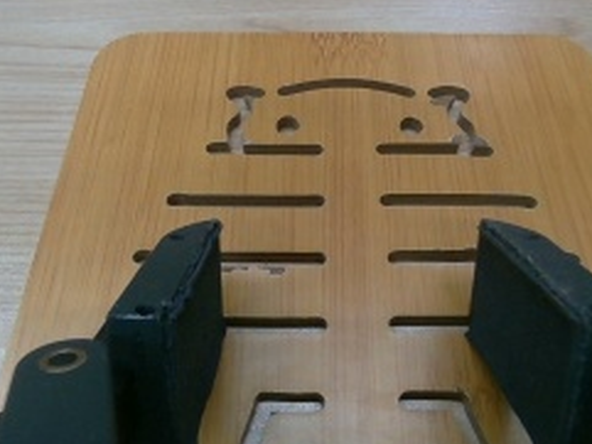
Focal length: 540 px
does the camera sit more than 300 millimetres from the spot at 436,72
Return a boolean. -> false
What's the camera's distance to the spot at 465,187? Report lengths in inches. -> The camera is 5.0 inches from the spot at 465,187.
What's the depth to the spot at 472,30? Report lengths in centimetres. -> Its depth is about 16.0 centimetres.
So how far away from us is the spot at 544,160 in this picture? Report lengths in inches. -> Maybe 5.2 inches.
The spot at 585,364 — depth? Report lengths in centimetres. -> Maybe 6.5 centimetres.
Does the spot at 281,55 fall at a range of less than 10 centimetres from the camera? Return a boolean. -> false
